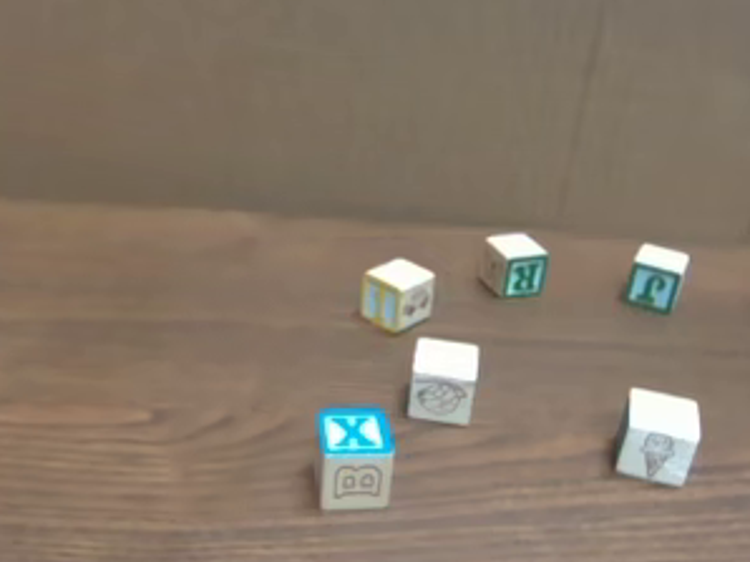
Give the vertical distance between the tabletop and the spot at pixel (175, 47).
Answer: 0.113 m
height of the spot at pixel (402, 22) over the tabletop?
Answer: 0.141 m
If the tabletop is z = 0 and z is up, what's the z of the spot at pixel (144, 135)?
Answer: 0.047 m
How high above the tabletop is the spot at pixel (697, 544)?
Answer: 0.000 m
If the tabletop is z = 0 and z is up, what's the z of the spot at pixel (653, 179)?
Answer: 0.043 m
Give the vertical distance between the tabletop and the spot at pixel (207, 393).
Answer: 0.000 m
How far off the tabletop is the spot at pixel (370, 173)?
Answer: 0.031 m
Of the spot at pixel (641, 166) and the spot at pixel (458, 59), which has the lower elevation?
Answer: the spot at pixel (641, 166)
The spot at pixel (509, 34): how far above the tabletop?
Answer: 0.137 m
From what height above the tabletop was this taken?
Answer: 0.243 m
